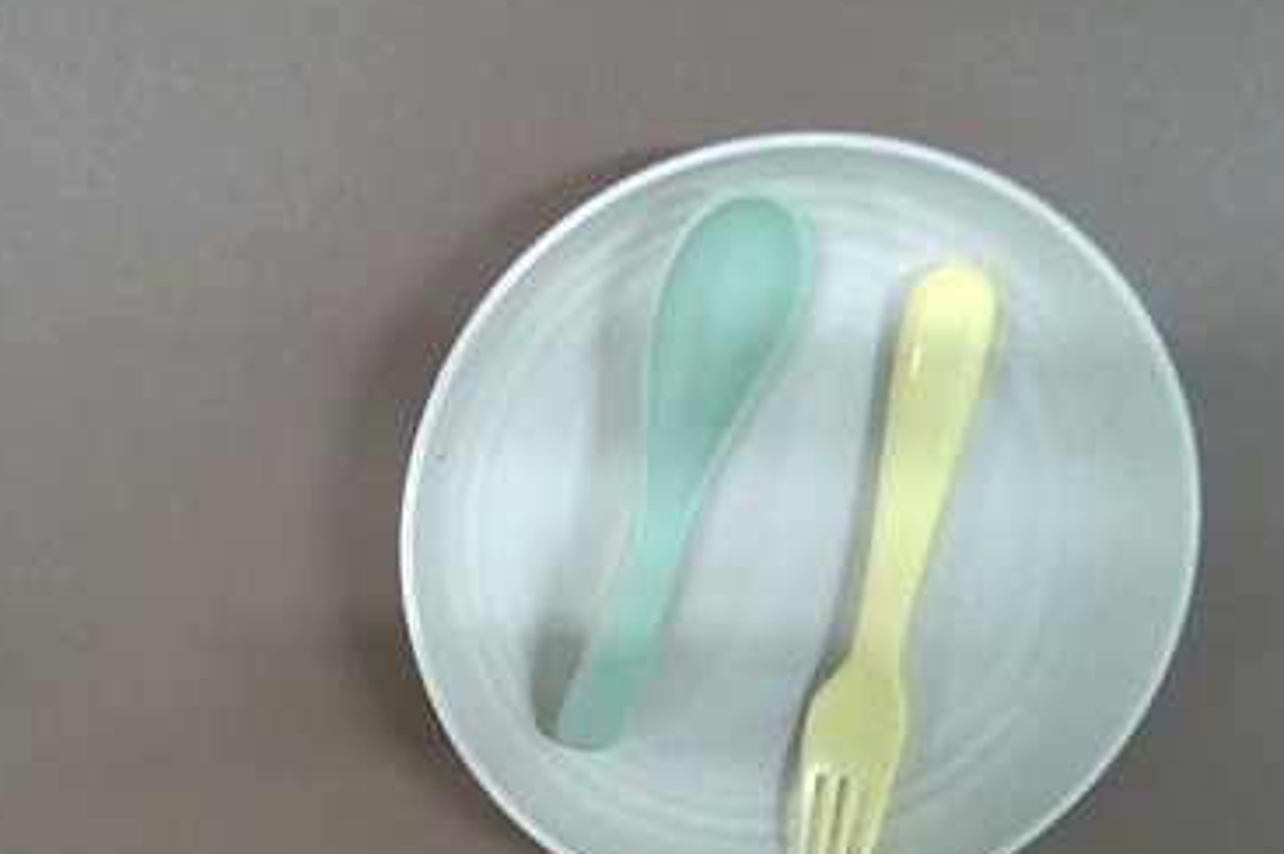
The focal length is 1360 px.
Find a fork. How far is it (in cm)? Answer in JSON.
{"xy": [855, 715], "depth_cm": 36.0}
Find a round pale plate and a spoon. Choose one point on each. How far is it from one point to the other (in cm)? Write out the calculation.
Round pale plate: at (1058, 586), depth ≈ 36.1 cm
Spoon: at (732, 288), depth ≈ 33.0 cm
Difference in the image plane ≈ 11.9 cm
Depth difference = 36.1 − 33.0 = 3.1 cm
Straight-line distance = √(difference in the image plane² + depth difference²) = √(11.9² + 3.1²) = 12.3 cm
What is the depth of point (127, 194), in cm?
33.3
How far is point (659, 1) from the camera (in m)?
0.34
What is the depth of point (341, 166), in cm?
33.6
